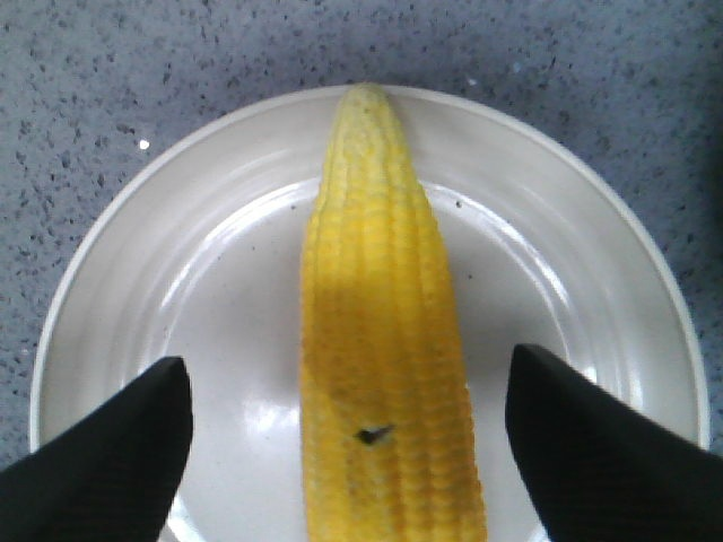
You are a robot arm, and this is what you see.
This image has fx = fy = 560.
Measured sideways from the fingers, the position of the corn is 0.9cm to the right.
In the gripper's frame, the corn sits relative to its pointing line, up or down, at 2.2cm down.
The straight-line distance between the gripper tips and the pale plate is 9.0cm.
